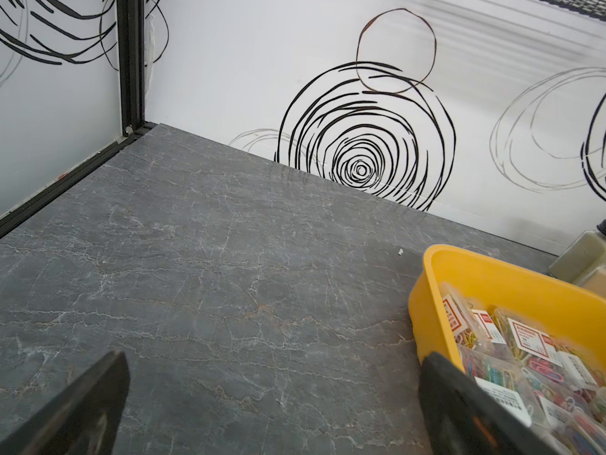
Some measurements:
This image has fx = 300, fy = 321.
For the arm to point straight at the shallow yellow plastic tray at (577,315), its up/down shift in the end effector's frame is 18.6 cm down.
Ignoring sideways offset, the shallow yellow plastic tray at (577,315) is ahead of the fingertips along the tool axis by 18.4 cm.
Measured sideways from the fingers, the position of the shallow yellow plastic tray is 34.4 cm right.
